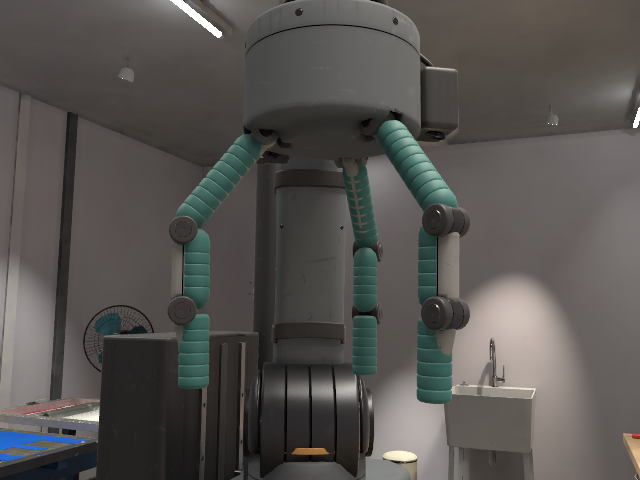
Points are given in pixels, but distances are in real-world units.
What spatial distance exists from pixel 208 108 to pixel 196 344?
3.870 meters

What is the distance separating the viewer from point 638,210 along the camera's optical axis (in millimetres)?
4264

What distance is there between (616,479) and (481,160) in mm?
2421

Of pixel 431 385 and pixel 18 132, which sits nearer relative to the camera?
pixel 431 385

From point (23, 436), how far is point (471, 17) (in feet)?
8.069

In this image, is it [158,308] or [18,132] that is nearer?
[18,132]

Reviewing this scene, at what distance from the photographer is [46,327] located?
3.895 metres

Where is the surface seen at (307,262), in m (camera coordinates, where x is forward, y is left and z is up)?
(0.549, 0.011, -0.020)

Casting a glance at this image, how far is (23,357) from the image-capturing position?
12.213ft

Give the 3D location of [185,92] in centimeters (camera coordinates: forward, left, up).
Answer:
(372.5, 81.8, 89.7)

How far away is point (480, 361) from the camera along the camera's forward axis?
454.2 cm

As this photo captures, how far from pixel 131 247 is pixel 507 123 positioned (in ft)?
9.552

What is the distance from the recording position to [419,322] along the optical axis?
278mm

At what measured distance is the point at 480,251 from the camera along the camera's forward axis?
4633 millimetres

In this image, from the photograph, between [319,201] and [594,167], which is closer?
[319,201]

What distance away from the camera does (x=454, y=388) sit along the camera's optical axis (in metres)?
4.424

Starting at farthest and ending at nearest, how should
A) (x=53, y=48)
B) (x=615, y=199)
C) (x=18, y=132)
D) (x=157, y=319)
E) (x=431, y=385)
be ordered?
(x=157, y=319) > (x=615, y=199) > (x=18, y=132) > (x=53, y=48) > (x=431, y=385)

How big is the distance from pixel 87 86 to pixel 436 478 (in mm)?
3627

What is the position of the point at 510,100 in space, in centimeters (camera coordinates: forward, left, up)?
(380.1, -118.2, 86.6)

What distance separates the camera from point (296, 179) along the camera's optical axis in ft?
1.775

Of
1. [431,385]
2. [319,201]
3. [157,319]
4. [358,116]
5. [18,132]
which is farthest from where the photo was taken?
[157,319]

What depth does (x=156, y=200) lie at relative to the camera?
16.384 ft

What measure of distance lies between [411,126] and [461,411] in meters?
3.935
